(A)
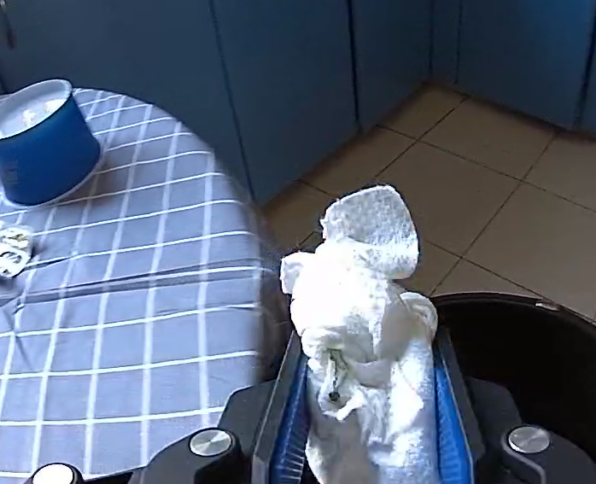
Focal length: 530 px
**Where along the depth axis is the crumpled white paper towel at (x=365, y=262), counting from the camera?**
roughly 12.0 cm

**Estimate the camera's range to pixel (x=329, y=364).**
roughly 10.9 cm

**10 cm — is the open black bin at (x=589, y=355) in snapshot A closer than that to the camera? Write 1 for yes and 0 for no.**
0

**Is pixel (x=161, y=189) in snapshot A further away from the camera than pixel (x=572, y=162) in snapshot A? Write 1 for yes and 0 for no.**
0

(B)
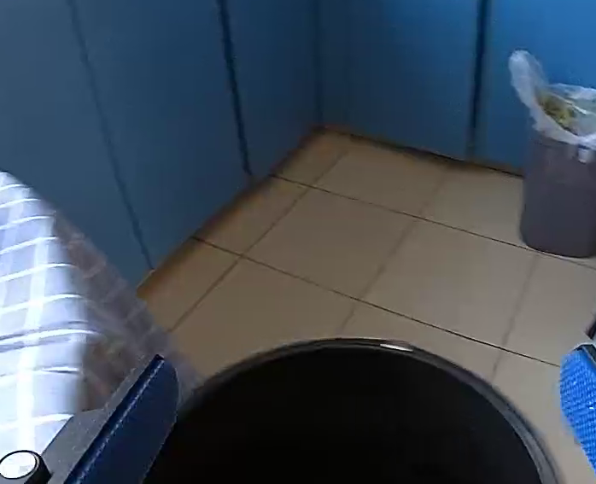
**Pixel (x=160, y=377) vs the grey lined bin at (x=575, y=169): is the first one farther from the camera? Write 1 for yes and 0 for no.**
0

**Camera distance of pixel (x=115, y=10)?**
roughly 81.1 cm

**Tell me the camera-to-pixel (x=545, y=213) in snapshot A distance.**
roughly 108.5 cm

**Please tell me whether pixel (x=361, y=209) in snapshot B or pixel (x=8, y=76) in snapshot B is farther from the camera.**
pixel (x=361, y=209) in snapshot B

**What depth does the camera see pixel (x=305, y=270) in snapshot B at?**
roughly 114.1 cm

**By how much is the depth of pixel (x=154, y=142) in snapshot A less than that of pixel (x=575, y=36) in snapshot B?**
63.1 cm

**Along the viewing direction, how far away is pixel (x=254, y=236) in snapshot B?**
roughly 123.8 cm

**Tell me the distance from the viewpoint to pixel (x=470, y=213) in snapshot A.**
roughly 111.9 cm

